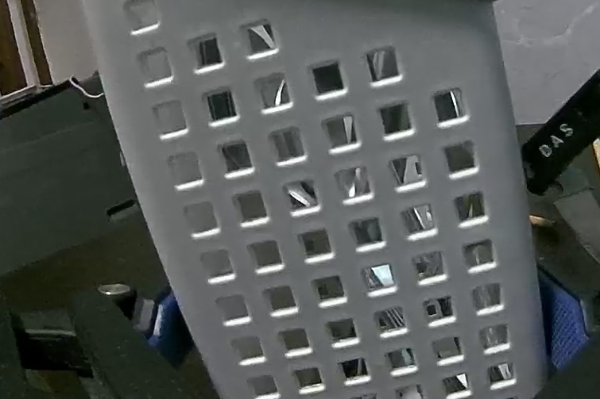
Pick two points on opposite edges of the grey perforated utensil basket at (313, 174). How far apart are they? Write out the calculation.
Actual size: about 6.3 cm
Edge pixels: (137, 193), (517, 140)
Size in the image = sqrt((517 - 137)^2 + (193 - 140)^2) = 384 px
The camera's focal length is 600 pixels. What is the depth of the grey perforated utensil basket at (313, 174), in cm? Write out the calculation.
Distance from the camera = focal length * actual size / size in the image = 600 * 6.3 / 384 = 9.8 cm
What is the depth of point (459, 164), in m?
0.095
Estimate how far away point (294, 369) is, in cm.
10.0
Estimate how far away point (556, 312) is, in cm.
10.6
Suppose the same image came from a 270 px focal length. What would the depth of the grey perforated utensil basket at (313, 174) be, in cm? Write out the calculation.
Distance from the camera = focal length * actual size / size in the image = 270 * 6.3 / 384 = 4.4 cm
